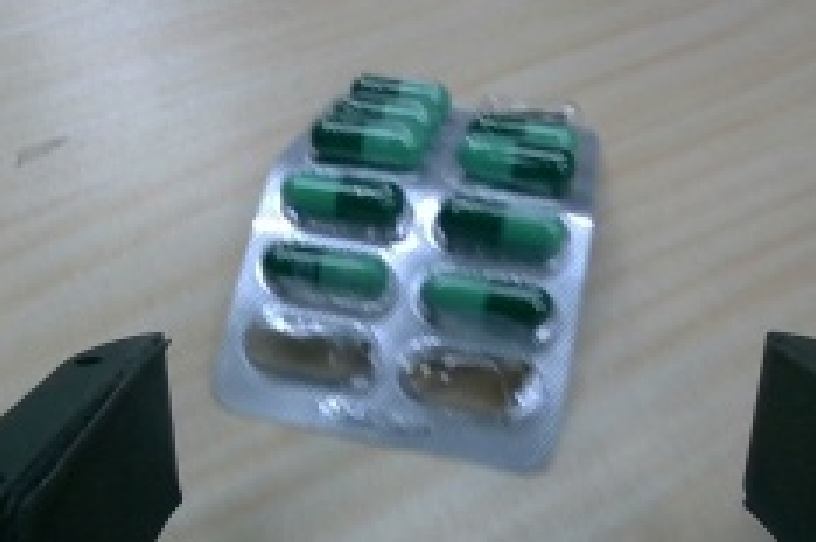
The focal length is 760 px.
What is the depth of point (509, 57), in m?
0.18
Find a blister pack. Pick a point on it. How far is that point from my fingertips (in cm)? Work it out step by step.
Where the fingertips would meet: at (467, 369), depth ≈ 11.4 cm
Blister pack: at (400, 330), depth ≈ 12.5 cm
Forward = object depth - fingertip depth = 12.5 - 11.4 = 1.1 cm
Right of the fingertips ≈ -1.0 cm
Down from the fingertips ≈ -0.6 cm
Distance = √(forward² + right² + down²) = √(1.1² + (-1.0)² + (-0.6)²) = 1.6 cm
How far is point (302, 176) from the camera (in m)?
0.13
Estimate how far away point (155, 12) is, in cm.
18.7
